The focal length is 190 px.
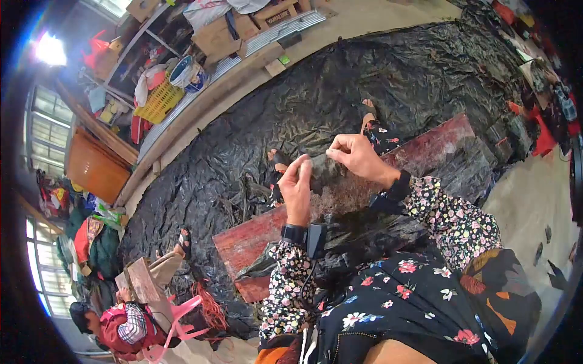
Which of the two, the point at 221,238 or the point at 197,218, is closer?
the point at 221,238

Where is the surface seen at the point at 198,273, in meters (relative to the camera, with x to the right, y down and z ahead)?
(-0.687, 0.631, 1.003)

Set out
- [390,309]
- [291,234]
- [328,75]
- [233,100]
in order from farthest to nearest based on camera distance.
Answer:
[233,100], [328,75], [291,234], [390,309]

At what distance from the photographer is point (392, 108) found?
859 mm

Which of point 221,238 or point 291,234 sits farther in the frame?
point 221,238

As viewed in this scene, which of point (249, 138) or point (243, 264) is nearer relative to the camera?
point (243, 264)

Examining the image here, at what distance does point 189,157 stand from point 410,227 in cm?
143.4

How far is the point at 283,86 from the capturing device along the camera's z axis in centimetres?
110.9

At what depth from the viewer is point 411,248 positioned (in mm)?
432

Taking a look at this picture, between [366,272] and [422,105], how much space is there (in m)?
0.944

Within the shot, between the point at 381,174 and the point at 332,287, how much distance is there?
341mm

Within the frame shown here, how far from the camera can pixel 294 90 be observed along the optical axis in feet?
3.579

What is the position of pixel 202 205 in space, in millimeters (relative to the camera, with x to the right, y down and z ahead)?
(-645, 173, 1108)

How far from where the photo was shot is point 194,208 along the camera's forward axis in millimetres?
1115

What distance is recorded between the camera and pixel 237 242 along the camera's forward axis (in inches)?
19.85

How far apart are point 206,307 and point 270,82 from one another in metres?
1.600

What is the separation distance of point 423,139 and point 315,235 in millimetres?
389

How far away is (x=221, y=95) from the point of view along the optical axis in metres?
1.208

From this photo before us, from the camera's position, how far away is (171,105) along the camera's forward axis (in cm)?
129.4

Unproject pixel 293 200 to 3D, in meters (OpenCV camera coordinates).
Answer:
(-0.014, 0.041, 0.368)

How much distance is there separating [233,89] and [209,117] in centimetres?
27.1

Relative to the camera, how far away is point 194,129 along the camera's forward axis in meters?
1.246

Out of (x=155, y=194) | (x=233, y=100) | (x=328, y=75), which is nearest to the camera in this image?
(x=328, y=75)
